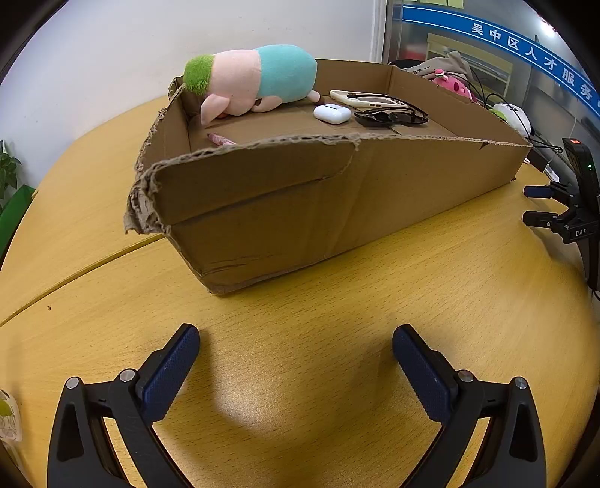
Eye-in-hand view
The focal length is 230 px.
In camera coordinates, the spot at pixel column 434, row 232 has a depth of 6.0 inches.
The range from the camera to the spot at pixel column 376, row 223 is 4.7 inches.
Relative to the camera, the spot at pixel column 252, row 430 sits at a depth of 3.2 inches.
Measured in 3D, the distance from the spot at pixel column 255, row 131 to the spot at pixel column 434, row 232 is 8.0 inches.
